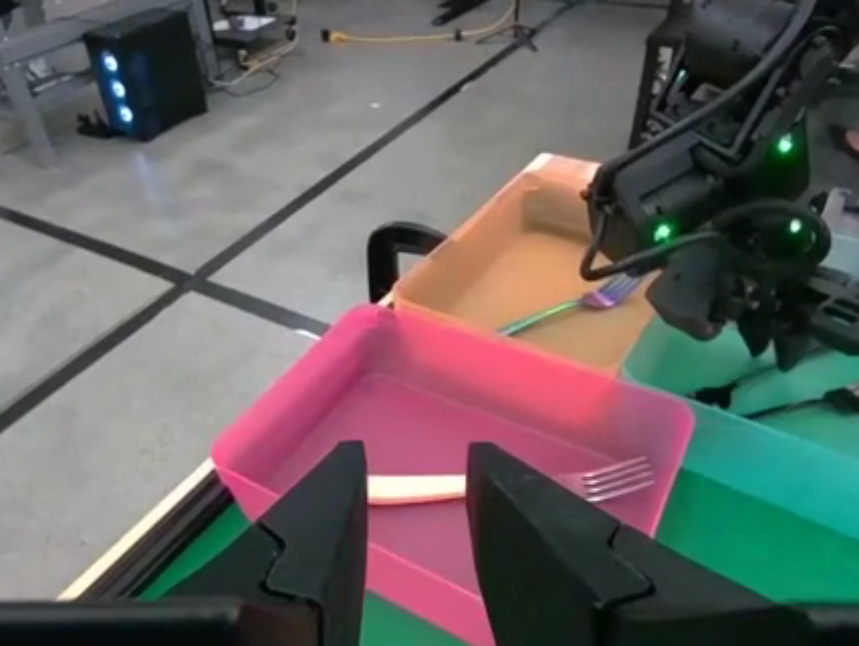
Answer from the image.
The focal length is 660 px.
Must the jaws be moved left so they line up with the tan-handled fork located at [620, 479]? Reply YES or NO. NO
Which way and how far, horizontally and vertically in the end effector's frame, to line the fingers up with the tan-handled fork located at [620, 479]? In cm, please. 16.6 centimeters right, 17.0 centimeters down
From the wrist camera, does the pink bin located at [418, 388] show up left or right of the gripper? Right
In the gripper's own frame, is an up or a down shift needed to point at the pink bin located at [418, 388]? Down
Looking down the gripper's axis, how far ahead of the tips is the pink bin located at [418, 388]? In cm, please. 39.0 centimeters
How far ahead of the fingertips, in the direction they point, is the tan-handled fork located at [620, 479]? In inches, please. 11.3 inches
